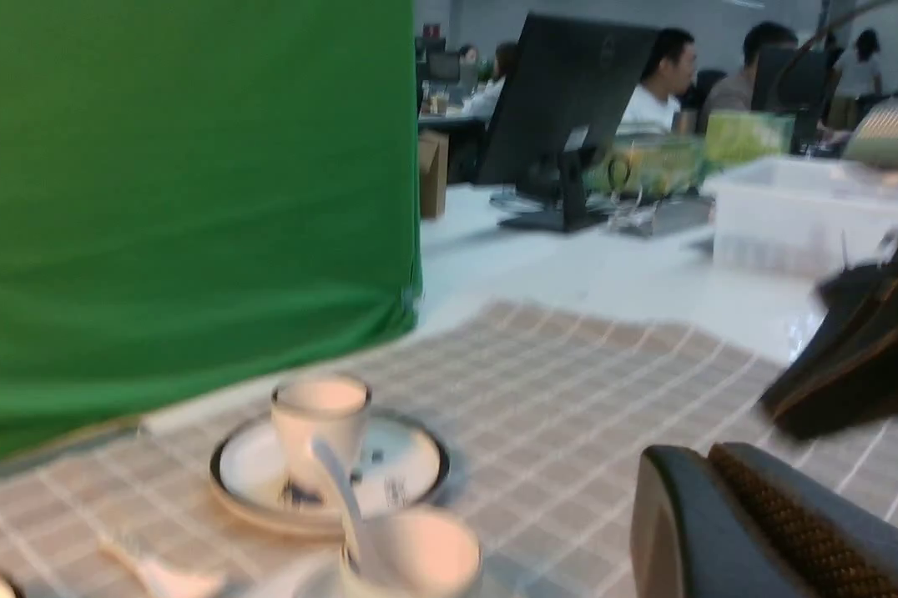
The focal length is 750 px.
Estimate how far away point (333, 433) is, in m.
0.556
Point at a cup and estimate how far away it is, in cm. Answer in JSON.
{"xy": [321, 405], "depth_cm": 60.1}
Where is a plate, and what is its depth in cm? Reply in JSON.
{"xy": [403, 468], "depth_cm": 63.1}
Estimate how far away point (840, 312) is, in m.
0.340
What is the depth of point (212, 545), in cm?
52.9
